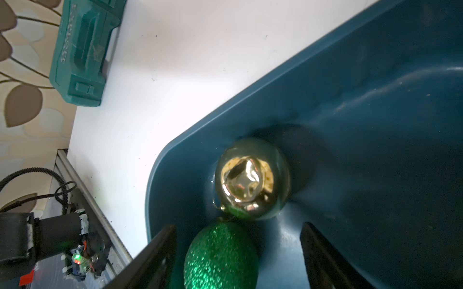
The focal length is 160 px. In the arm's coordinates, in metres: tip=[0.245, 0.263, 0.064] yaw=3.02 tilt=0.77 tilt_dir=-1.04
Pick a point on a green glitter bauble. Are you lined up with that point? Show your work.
Green glitter bauble: at (221, 259)
Where the gripper would land if lowered straight down: (255, 220)
Error right in the picture ~ -0.019 m
Error up in the picture ~ -0.024 m
Picture right, in the arm's axes = (cos(yaw), sin(yaw)) = (cos(3.02), sin(3.02)) = (-0.993, 0.121)
Picture up, in the arm's axes = (-sin(yaw), cos(yaw)) = (-0.121, -0.993)
Move = error right * picture right + error up * picture up = -0.019 * (-0.993, 0.121) + (-0.024) * (-0.121, -0.993) = (0.022, 0.022) m
Target = tip + move = (0.245, 0.263) + (0.022, 0.022) = (0.267, 0.285) m
Length of the move = sqrt(0.022**2 + 0.022**2) = 0.031 m
Lined up (within 0.02 m)? 0.031 >= 0.02, so no
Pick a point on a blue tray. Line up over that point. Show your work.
Blue tray: at (357, 107)
Where the gripper would land if lowered straight down: (255, 220)
Error right in the picture ~ 0.068 m
Error up in the picture ~ 0.076 m
Picture right, in the arm's axes = (cos(yaw), sin(yaw)) = (cos(3.02), sin(3.02)) = (-0.993, 0.121)
Picture up, in the arm's axes = (-sin(yaw), cos(yaw)) = (-0.121, -0.993)
Move = error right * picture right + error up * picture up = 0.068 * (-0.993, 0.121) + 0.076 * (-0.121, -0.993) = (-0.077, -0.067) m
Target = tip + move = (0.245, 0.263) + (-0.077, -0.067) = (0.168, 0.196) m
Length of the move = sqrt((-0.077)**2 + (-0.067)**2) = 0.102 m
Lined up before the move (within 0.02 m)? 0.102 >= 0.02, so no
